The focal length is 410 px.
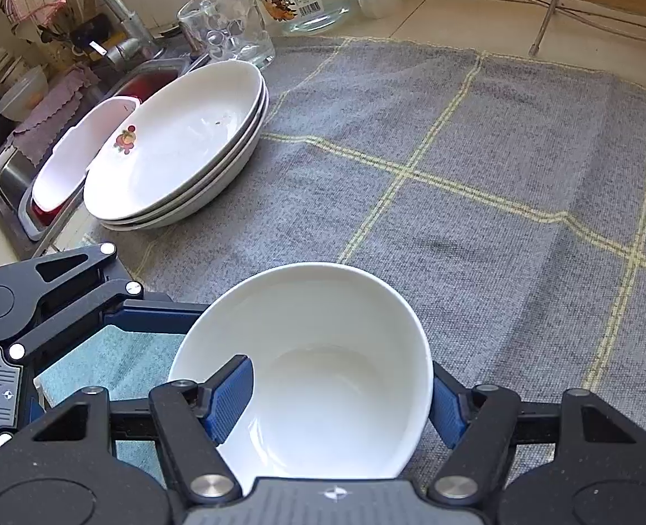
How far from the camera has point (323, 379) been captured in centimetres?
15.9

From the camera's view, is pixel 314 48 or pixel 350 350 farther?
pixel 314 48

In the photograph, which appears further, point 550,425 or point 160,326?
point 160,326

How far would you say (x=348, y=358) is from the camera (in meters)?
0.158

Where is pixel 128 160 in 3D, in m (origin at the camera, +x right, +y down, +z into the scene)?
(-0.185, -0.096, 0.353)

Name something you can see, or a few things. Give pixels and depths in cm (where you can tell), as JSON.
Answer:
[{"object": "sink", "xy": [44, 155]}, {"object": "grey checked towel", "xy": [487, 155], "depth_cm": 24.1}, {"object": "tumbler", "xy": [228, 34], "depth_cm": 35.5}, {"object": "plain white bowl", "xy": [327, 333], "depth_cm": 16.1}]

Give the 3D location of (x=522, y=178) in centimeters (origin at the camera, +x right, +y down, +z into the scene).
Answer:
(11.9, -5.1, 22.2)

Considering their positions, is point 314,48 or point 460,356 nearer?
point 460,356

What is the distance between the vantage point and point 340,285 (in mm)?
153

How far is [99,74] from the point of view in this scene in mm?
812

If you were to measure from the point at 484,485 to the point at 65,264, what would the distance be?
191mm

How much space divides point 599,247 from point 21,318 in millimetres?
279

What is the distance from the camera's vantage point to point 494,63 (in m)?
0.281

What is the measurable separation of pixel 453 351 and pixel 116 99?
601 millimetres

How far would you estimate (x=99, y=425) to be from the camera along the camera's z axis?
71 mm

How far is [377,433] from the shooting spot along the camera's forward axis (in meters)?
0.137

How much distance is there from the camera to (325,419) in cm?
15.1

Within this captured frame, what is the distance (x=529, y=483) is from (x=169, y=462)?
5.9 cm
